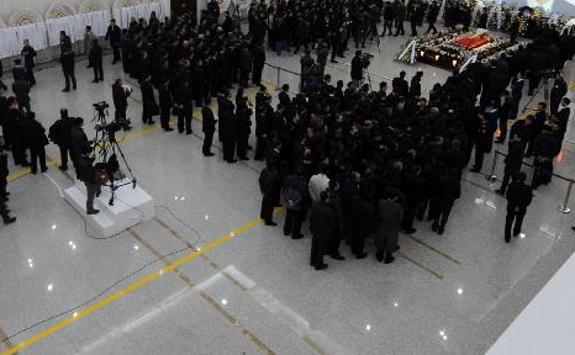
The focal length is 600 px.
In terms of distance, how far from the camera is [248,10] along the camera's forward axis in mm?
18436

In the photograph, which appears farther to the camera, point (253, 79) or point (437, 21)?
point (437, 21)

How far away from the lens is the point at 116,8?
52.3 ft

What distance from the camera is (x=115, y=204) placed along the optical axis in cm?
874

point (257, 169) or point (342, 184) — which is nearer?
point (342, 184)

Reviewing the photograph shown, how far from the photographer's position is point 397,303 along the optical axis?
7893mm

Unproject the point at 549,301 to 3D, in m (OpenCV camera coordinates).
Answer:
(0.74, 0.35, 1.93)

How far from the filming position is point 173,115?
1257cm

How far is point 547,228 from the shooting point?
9.89 meters

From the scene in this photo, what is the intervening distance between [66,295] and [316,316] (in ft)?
10.2

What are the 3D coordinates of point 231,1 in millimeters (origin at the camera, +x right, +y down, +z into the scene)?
(-1863, -5799, 19266)

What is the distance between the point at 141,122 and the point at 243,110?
112 inches

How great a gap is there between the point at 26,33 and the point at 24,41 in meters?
0.21

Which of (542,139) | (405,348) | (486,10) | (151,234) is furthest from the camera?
(486,10)

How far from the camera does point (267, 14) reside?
658 inches

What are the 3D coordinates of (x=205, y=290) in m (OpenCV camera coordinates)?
(-1.07, 1.43, 7.70)

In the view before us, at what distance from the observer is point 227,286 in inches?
308

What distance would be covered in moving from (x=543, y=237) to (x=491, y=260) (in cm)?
119

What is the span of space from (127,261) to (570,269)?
678cm

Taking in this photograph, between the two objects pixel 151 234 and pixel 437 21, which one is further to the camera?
pixel 437 21

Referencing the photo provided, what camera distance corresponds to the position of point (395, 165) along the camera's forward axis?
8790 mm

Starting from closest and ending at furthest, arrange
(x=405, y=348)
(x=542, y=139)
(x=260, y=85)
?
(x=405, y=348) < (x=542, y=139) < (x=260, y=85)

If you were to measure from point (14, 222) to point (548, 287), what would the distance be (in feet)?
27.0
